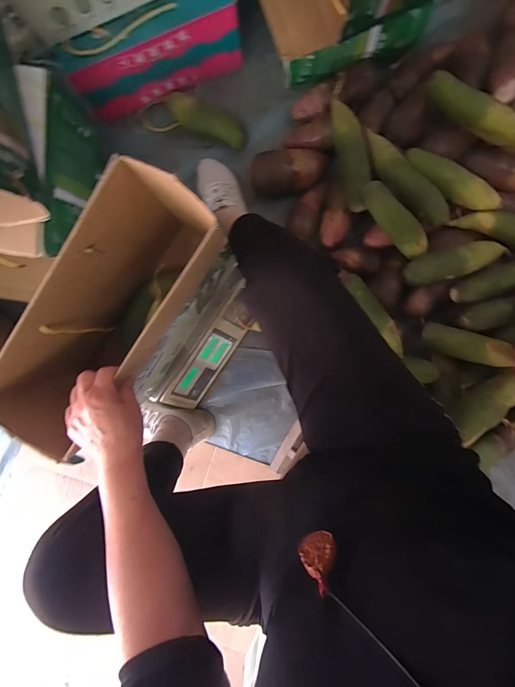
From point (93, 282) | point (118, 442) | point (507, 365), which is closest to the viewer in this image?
point (118, 442)

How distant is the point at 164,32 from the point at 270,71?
0.720ft

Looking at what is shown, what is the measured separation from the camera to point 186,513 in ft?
1.85

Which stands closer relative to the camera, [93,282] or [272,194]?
[93,282]

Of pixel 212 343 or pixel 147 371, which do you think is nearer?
pixel 147 371

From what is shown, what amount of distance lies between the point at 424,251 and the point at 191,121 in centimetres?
55.2

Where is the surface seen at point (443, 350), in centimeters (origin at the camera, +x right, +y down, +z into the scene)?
(37.2, 1.4, 61.0)

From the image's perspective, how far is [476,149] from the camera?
625mm

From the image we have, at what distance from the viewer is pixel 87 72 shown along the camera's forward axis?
0.59m

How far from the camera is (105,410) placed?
344mm

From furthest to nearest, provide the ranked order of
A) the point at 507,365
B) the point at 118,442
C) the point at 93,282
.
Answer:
the point at 507,365
the point at 93,282
the point at 118,442

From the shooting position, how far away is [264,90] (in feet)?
2.21

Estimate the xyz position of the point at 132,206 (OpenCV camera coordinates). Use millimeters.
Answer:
(-173, -190, 423)

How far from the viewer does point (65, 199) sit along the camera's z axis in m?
0.50

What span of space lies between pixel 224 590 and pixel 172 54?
992mm

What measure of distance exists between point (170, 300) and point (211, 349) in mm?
323

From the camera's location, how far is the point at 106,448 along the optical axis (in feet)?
1.11

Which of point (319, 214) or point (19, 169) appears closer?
point (19, 169)

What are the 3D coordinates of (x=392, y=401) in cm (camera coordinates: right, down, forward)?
(18.9, 8.1, 42.7)

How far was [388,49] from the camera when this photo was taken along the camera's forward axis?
60.8 centimetres

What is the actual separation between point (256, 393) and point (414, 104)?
68.9 centimetres

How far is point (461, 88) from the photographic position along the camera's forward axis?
56.7cm
